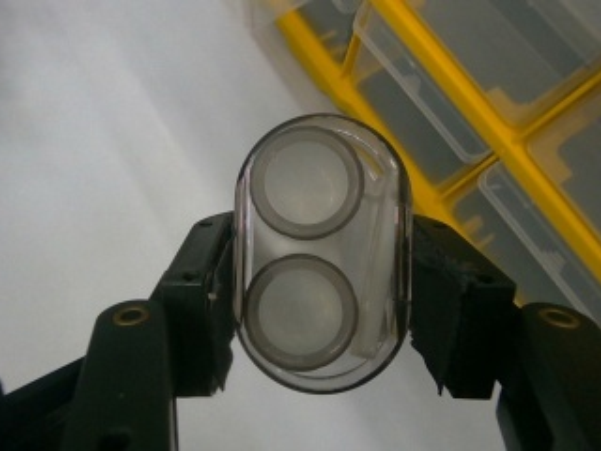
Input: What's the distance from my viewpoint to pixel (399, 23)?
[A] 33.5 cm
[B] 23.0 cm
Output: B
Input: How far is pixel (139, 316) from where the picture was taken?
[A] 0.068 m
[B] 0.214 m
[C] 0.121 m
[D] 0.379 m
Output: A
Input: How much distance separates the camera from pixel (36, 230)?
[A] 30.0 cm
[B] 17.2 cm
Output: A
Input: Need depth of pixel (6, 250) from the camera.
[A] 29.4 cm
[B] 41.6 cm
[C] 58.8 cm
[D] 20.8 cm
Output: A
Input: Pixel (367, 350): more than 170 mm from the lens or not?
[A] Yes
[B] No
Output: B
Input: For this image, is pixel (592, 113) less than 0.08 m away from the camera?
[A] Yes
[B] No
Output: B
